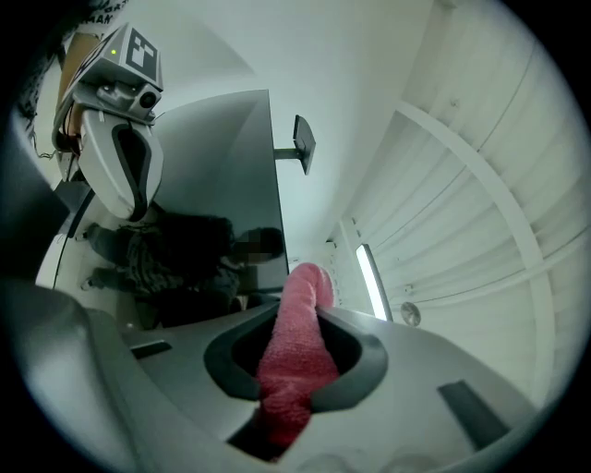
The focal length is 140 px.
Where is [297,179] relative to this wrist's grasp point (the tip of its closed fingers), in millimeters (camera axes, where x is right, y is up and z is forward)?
(13, 629, 1291)

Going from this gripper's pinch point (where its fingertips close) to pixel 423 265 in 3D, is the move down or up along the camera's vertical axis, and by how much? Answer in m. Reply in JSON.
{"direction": "down", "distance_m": 0.209}

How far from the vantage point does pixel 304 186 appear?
149.0 cm

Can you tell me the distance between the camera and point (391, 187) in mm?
1241

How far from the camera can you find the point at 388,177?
1261 mm

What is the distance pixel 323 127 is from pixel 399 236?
121.0 cm

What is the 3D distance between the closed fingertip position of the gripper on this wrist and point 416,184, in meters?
1.419

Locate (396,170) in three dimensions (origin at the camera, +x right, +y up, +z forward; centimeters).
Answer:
(97.6, 63.4, 113.2)

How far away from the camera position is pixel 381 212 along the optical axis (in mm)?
1441

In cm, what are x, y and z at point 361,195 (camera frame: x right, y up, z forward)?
(84.7, 52.2, 171.1)

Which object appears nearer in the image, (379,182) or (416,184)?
(416,184)

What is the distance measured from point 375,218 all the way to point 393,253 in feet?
1.591

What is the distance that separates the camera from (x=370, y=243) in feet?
5.596

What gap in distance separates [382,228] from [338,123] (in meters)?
1.175

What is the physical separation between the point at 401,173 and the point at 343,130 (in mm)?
682

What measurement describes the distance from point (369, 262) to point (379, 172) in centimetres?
102.3

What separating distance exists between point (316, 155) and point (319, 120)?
319 mm

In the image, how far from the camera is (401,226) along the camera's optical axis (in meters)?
1.179

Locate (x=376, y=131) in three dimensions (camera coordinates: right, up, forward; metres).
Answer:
(0.690, 0.902, 0.959)

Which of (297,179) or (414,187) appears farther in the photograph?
(297,179)

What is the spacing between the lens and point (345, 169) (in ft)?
4.350

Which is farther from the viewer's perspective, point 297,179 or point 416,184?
point 297,179

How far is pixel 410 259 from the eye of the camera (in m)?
1.084

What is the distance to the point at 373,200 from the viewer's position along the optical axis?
5.116 ft
